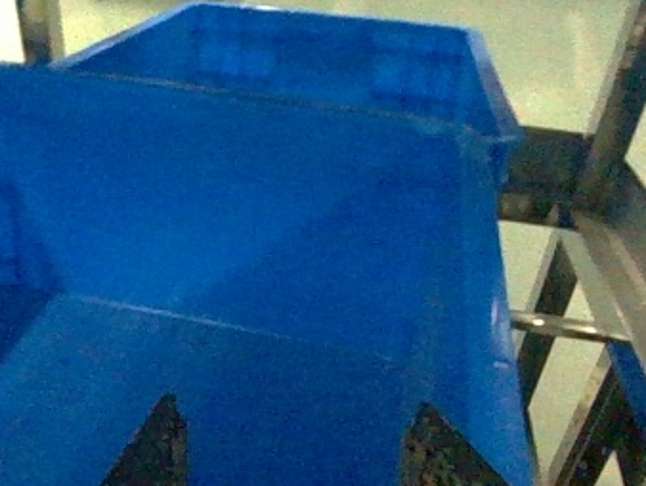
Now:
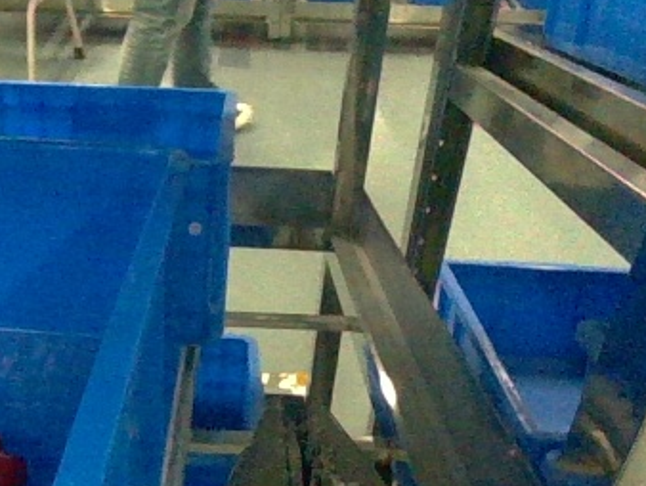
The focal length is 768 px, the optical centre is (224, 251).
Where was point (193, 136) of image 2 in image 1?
[418, 79]
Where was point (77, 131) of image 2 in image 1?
[283, 64]
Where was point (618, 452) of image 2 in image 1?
out of view
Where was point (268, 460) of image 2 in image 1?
on the gripper
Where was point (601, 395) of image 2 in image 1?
out of view
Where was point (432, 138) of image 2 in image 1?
out of view
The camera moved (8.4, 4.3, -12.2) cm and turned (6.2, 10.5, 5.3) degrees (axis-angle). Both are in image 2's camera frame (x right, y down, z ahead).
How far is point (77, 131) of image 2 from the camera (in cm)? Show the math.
Same point in image 1: (283, 64)
Lens distortion: small
Corrected for the turn = (283, 64) rotated by (-6.2, -10.5, -5.3) degrees = (129, 151)
Shift in x = 129 - 77 = 52 px
Pixels from centre = 129 - 224 = -95 px
Depth = (focal length * move right - pixels from centre * move ahead) / shift = (768 * 8.4 - (-95) * (-12.2)) / 52 = (6451.2 - 1159) / 52 = 5292.2 / 52 = 101.8 cm
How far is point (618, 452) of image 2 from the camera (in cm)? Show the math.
Same point in image 1: out of view, so can't triangulate
Depth by eye: about 27.4 cm
